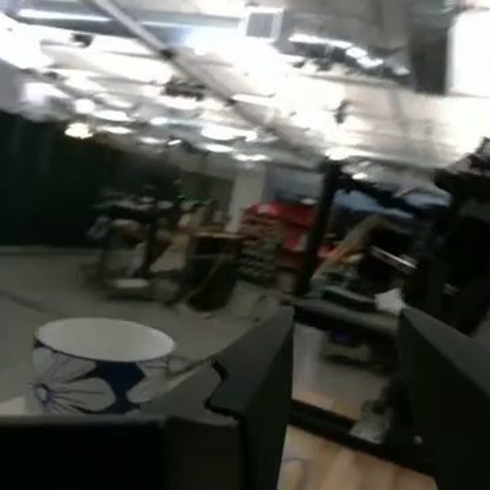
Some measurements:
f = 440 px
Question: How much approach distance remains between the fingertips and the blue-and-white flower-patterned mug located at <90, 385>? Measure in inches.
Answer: 4.7 in

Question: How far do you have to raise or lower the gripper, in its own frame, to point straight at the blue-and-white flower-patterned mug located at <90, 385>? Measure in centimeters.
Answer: down by 10.9 cm

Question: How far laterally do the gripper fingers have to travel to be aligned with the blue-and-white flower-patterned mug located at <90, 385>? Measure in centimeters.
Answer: left by 13.9 cm

